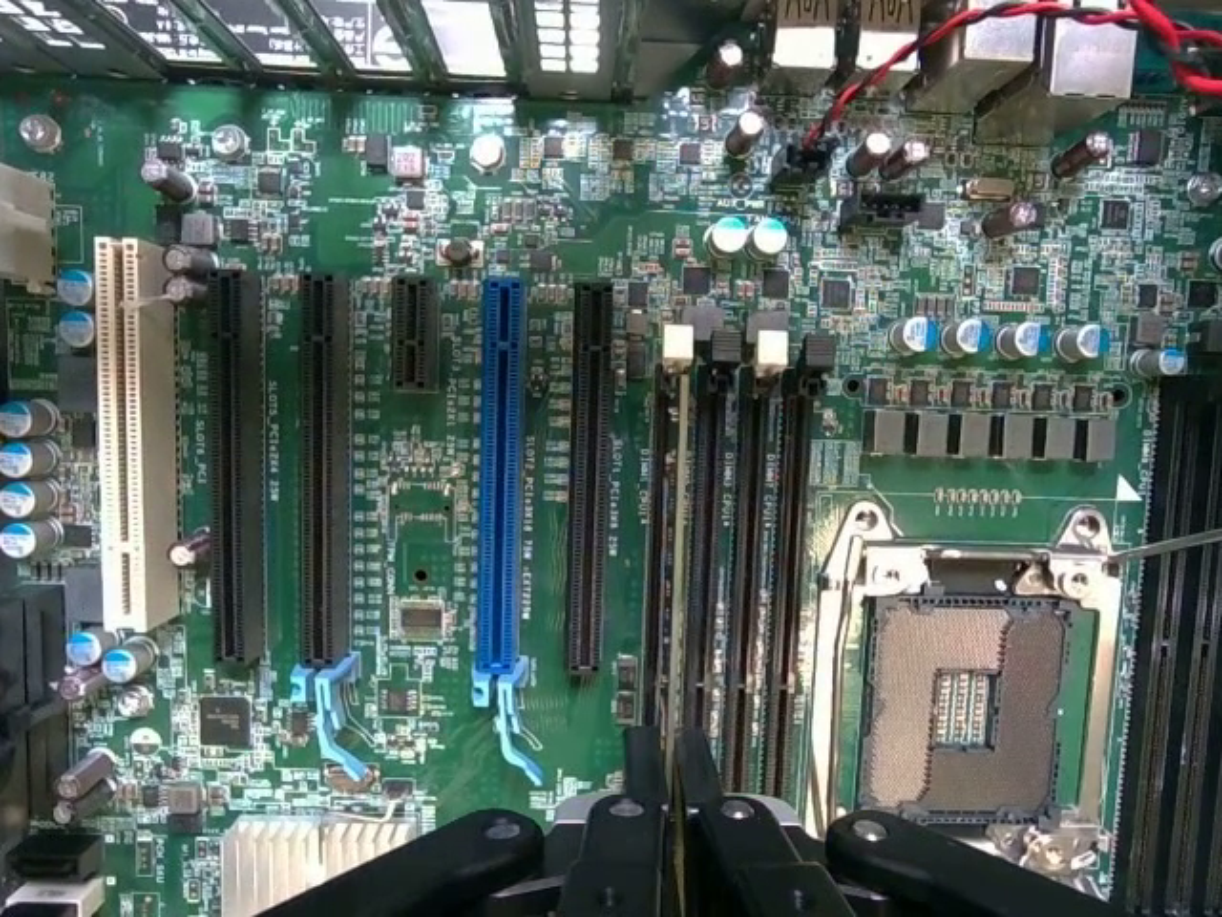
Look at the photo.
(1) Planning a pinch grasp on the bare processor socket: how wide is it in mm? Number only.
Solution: 49
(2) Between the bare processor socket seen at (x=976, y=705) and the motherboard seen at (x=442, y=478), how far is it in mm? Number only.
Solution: 146
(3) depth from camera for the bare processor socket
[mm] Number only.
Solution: 190
